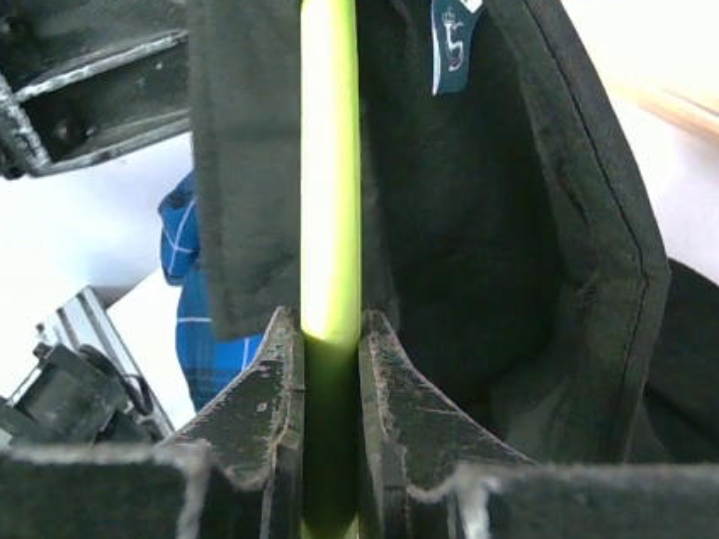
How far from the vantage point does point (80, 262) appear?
2.652 feet

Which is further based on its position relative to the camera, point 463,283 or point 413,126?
point 463,283

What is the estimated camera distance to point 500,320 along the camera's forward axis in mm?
196

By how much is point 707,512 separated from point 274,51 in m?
0.128

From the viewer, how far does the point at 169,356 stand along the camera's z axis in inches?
26.63

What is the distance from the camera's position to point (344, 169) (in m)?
0.131

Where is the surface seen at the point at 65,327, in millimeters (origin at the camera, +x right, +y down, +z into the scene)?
(-348, 68, 778)

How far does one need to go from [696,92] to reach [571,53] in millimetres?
543

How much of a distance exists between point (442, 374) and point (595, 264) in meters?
0.055

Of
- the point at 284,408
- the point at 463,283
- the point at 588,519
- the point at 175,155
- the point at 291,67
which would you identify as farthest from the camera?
the point at 175,155

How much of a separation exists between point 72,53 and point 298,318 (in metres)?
0.107

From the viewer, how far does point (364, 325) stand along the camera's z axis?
13.0 cm

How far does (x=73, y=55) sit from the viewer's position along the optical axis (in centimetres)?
17.9

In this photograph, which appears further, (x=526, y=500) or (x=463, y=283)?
(x=463, y=283)

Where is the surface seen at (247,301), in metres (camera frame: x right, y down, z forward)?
(-0.028, 0.008, 0.167)

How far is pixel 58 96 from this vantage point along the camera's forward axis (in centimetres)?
18.5

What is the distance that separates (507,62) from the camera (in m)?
0.167

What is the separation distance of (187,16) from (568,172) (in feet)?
0.317

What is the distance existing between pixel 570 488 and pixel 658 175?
621mm

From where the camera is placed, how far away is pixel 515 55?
0.151 m

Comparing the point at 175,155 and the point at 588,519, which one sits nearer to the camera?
the point at 588,519

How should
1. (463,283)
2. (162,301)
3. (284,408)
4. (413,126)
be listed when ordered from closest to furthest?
(284,408) → (413,126) → (463,283) → (162,301)

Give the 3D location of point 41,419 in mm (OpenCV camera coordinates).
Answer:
(-228, 107, 472)
